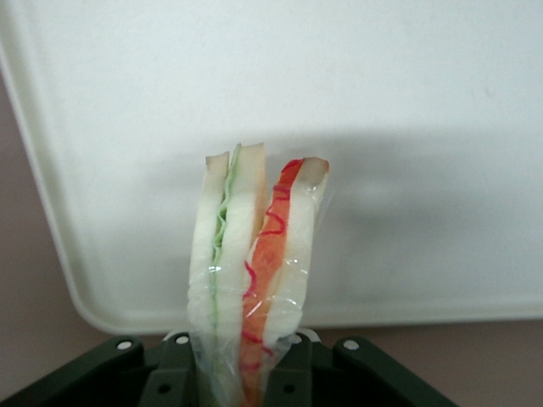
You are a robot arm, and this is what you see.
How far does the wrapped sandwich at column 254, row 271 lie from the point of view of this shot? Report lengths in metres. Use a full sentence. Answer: Measured from the camera, the wrapped sandwich at column 254, row 271 is 0.110 metres away.
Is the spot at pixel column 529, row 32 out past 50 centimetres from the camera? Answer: No
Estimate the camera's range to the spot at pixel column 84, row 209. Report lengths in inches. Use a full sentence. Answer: From where the picture was taken, the spot at pixel column 84, row 209 is about 8.7 inches away.
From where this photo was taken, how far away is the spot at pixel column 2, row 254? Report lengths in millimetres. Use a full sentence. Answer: From where the picture was taken, the spot at pixel column 2, row 254 is about 235 millimetres away.
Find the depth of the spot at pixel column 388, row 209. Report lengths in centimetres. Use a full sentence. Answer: The range from the camera to the spot at pixel column 388, row 209 is 22.1 centimetres.
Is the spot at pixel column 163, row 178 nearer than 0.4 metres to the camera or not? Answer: Yes
